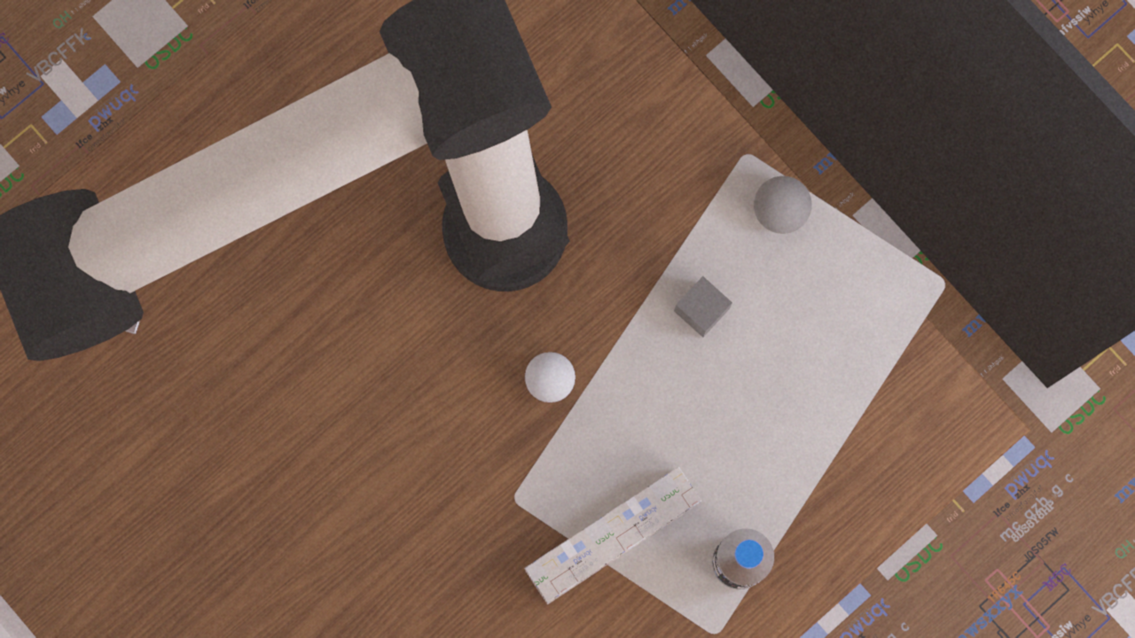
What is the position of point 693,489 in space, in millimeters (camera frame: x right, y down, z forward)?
(142, 192, 2736)

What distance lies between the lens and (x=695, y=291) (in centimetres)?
276.5

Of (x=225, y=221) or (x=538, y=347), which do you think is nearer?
(x=225, y=221)

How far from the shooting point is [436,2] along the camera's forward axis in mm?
2038

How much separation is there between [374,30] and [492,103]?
0.866m

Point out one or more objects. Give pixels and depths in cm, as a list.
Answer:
- box (613,535): 272.7 cm

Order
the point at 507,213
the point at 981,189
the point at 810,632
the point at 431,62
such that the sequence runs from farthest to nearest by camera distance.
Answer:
1. the point at 810,632
2. the point at 981,189
3. the point at 507,213
4. the point at 431,62

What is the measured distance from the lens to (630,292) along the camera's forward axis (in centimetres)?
281.2

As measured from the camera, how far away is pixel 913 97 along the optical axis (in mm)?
3231

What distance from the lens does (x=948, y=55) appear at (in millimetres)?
2994

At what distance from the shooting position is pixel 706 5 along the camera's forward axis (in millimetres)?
3761

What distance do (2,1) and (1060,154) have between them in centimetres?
175.1

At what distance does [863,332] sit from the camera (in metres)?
2.805

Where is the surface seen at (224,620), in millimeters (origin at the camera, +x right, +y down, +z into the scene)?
(-387, 341, 2747)

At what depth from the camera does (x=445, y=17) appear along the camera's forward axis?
203.6 cm

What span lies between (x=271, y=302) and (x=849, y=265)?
668mm

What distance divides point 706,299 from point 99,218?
852 millimetres

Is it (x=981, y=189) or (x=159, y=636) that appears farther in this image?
(x=981, y=189)
